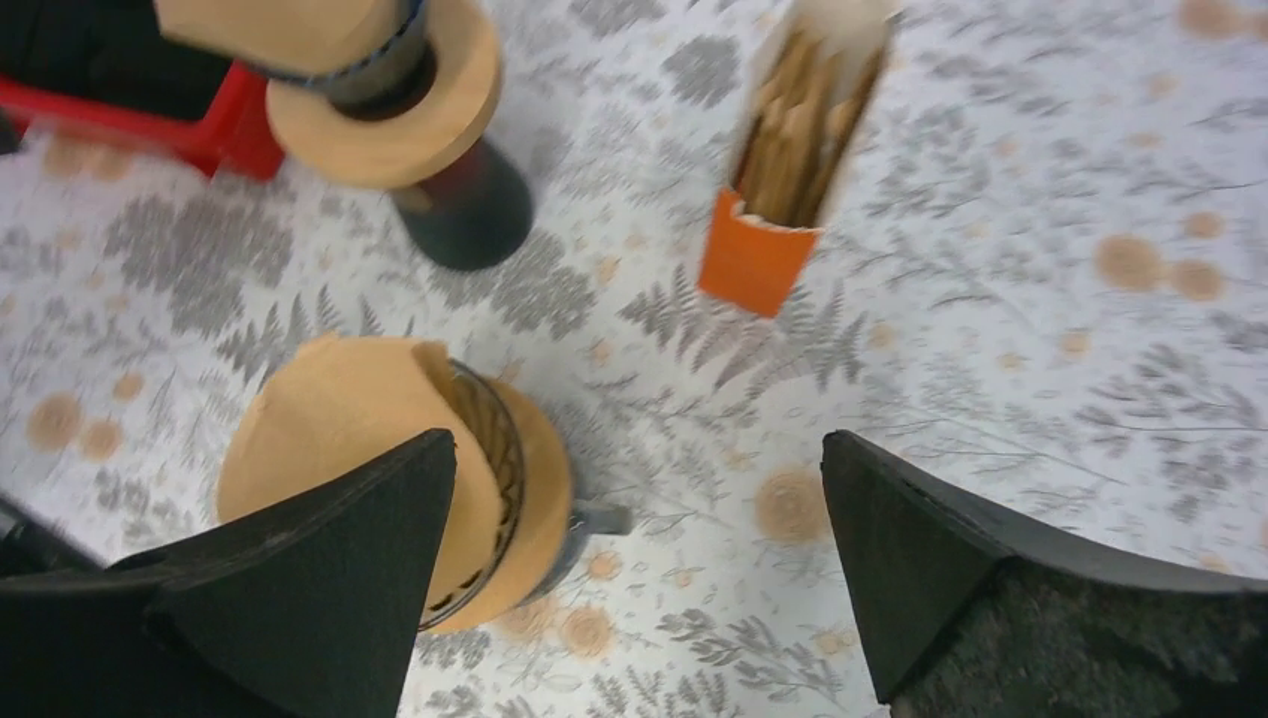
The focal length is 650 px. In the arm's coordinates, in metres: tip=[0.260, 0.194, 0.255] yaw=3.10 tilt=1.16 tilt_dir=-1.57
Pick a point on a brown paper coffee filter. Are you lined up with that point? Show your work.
Brown paper coffee filter: at (350, 400)
Where the gripper would land if it went straight down: (684, 512)
Error right in the picture ≈ -0.110 m
Error up in the picture ≈ 0.028 m
Picture right, in the arm's axes = (cos(yaw), sin(yaw)) = (cos(3.10), sin(3.10)) = (-0.999, 0.042)
Picture up, in the arm's axes = (-sin(yaw), cos(yaw)) = (-0.042, -0.999)
Move = error right × picture right + error up × picture up = -0.110 × (-0.999, 0.042) + 0.028 × (-0.042, -0.999) = (0.109, -0.033) m
Goal = tip + move = (0.260, 0.194) + (0.109, -0.033) = (0.369, 0.161) m
Length of the move = √(0.109² + (-0.033)²) = 0.114 m
Lined up (within 0.02 m)? 0.114 ≥ 0.02, so no
